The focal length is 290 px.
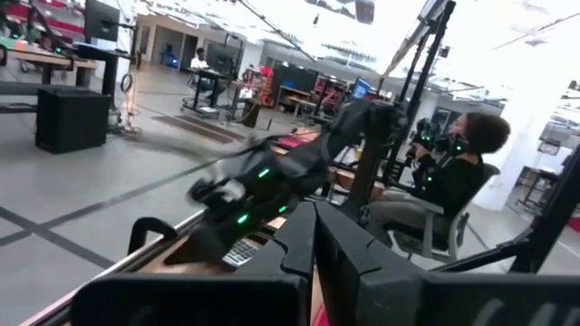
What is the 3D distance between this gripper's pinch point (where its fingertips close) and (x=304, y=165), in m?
0.319

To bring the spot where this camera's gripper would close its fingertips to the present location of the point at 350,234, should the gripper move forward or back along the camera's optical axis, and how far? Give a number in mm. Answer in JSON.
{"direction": "back", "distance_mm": 34}

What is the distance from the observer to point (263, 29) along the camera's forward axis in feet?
16.436

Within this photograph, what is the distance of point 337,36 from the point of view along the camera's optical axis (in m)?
4.737

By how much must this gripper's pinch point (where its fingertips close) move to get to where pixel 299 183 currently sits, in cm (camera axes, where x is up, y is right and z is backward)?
(-0.7, 0.1, -30.8)

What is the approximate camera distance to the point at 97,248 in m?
1.813

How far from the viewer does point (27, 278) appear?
1486 mm

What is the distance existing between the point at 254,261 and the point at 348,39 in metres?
5.147

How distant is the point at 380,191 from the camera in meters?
1.506

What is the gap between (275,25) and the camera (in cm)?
490.8

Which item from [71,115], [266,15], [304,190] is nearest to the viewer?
[304,190]

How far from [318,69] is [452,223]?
13.030 feet

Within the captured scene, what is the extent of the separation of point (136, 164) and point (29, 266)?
1688mm

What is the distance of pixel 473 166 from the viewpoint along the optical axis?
4.884 ft

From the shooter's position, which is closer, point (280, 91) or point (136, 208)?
point (136, 208)

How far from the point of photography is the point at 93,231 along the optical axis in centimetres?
195.8

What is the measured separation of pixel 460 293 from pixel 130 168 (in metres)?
3.406

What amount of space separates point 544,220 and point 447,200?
1.016m

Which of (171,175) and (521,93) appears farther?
(521,93)

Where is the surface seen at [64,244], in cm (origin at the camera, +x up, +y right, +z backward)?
(-48.7, -138.4, -176.9)

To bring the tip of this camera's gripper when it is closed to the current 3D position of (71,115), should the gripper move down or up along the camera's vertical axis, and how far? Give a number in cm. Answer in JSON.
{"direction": "up", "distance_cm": 50.9}

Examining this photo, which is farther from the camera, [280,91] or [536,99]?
[280,91]

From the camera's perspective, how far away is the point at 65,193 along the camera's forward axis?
2.270 metres

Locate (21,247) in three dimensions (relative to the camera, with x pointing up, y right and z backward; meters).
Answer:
(-0.471, -1.542, -1.655)

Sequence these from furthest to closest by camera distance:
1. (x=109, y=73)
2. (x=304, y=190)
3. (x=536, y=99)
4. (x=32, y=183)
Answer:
(x=536, y=99) → (x=109, y=73) → (x=32, y=183) → (x=304, y=190)

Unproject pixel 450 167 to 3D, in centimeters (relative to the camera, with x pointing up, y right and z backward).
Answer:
(-1.0, 82.2, -150.9)

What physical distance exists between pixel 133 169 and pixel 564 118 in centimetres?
563.6
